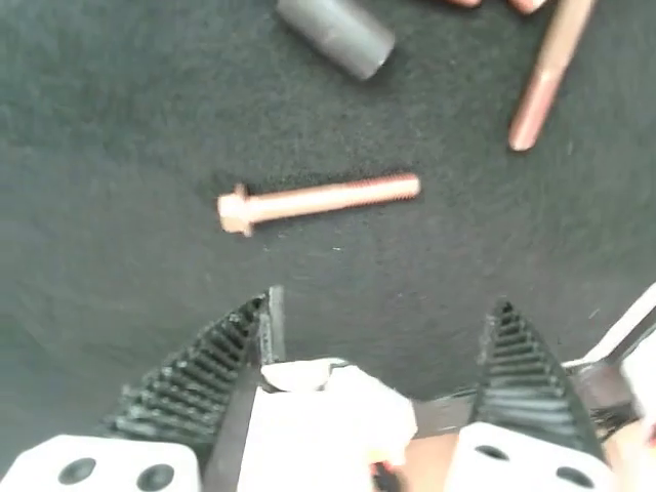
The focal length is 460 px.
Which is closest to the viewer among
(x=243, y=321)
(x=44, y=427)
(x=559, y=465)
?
(x=559, y=465)

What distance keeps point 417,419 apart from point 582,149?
0.178 meters

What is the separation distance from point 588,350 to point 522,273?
7.1 centimetres

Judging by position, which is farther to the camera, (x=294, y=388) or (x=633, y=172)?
(x=294, y=388)

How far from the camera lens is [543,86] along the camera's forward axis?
14.6cm

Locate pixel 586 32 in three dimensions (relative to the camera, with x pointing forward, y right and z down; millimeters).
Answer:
(143, 82, -63)

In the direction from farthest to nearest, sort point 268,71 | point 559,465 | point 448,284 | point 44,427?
point 44,427, point 448,284, point 268,71, point 559,465

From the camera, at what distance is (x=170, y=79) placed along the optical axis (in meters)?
0.151

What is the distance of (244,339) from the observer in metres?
0.108

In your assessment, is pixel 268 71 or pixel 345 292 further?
pixel 345 292

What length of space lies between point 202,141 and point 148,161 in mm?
22

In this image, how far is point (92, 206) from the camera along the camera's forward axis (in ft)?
0.591

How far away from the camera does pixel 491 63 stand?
0.149 meters

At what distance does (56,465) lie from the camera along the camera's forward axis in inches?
2.75

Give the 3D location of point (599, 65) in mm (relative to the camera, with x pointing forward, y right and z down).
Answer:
(149, 90, -56)

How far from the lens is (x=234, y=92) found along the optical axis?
0.154 meters

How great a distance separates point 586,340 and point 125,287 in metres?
0.220

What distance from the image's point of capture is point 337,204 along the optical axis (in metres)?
0.175

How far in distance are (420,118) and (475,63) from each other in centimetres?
2.4

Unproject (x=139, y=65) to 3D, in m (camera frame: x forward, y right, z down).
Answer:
(0.149, -0.057, -0.055)

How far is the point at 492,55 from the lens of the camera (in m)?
0.148

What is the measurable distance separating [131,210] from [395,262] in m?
0.109

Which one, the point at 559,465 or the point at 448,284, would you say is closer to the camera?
the point at 559,465
